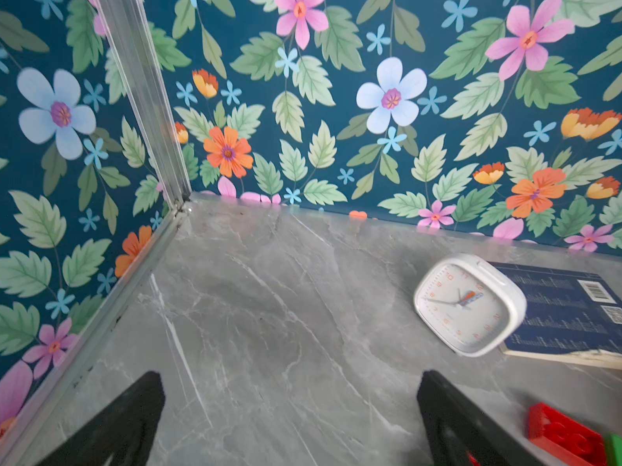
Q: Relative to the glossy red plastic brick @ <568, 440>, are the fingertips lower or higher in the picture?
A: The fingertips are higher in the picture.
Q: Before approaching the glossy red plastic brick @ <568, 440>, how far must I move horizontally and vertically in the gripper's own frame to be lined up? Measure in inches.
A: Move the gripper 9.9 in right and 6.9 in down.
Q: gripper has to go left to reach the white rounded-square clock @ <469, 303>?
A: no
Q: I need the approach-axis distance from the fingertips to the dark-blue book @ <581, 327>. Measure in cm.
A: 17.8 cm in the pointing direction.
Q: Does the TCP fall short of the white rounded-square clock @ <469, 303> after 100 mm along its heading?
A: yes
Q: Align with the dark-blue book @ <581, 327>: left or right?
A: Easy: right.
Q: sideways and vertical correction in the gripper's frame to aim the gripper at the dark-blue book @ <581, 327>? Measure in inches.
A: To line the gripper up with the dark-blue book @ <581, 327> in its own frame, it should move 14.1 in right and 6.1 in down.
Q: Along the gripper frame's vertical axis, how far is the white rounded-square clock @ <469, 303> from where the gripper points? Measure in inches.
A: You'd move 4.1 in down.
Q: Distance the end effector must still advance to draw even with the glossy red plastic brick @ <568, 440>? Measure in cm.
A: Roughly 7.1 cm ahead of the tips.
